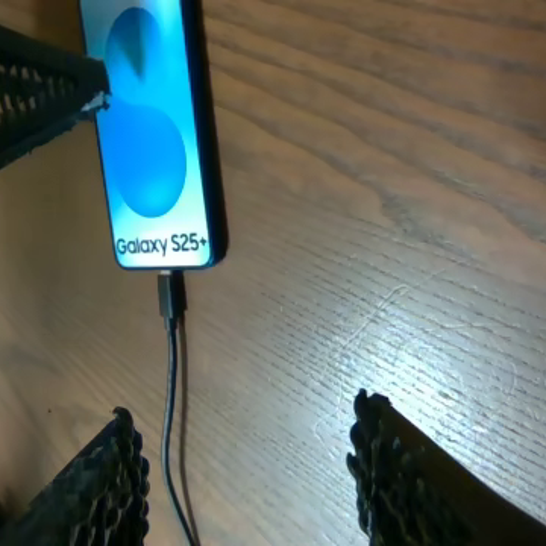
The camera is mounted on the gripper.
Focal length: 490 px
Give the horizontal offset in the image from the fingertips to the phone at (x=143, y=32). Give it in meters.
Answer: 0.044 to the left
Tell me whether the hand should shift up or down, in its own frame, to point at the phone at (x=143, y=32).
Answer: up
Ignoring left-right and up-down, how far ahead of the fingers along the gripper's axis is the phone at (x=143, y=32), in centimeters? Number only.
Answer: 18.9
